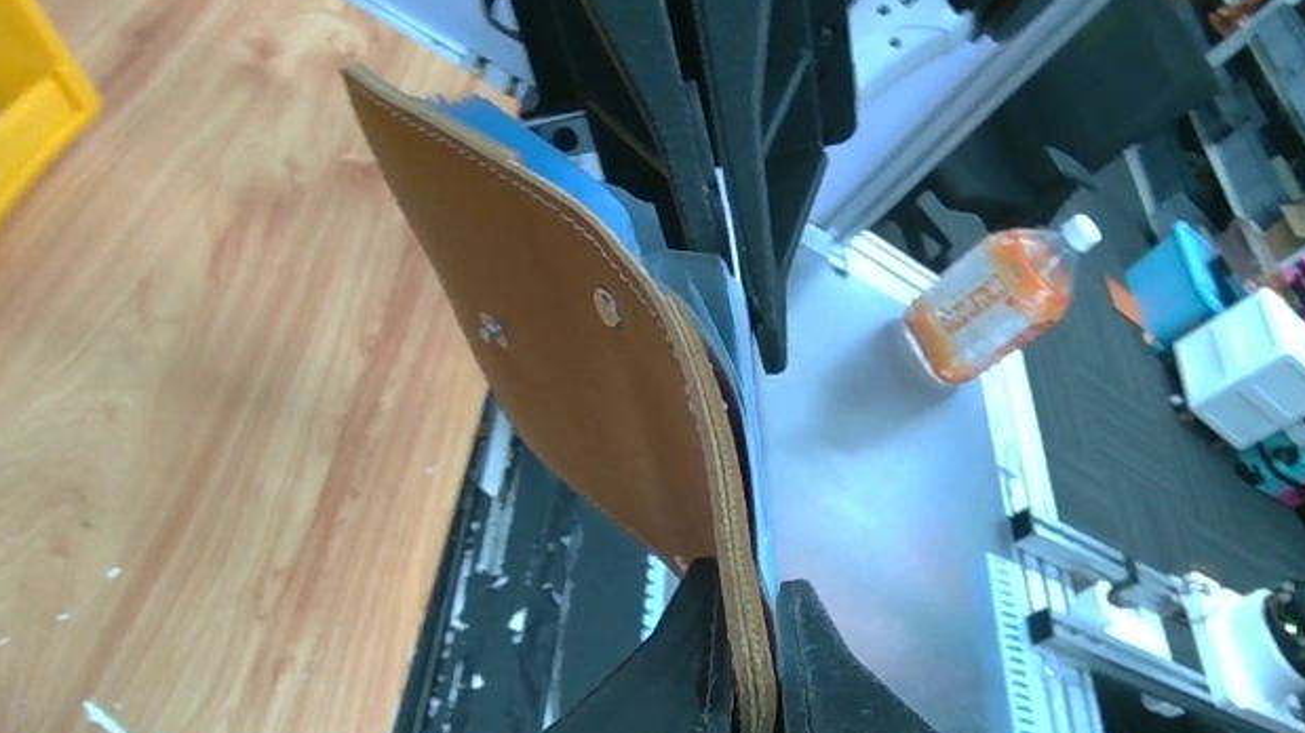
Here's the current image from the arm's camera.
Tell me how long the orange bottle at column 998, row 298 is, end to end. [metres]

0.200 m

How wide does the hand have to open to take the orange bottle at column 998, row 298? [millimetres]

100 mm

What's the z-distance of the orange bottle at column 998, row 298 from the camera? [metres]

0.854 m

